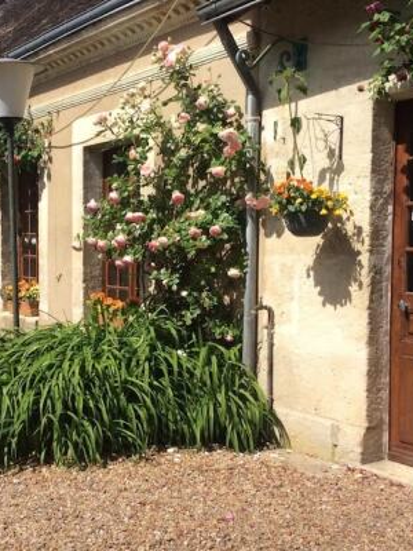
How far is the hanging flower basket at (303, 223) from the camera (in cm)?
509.0
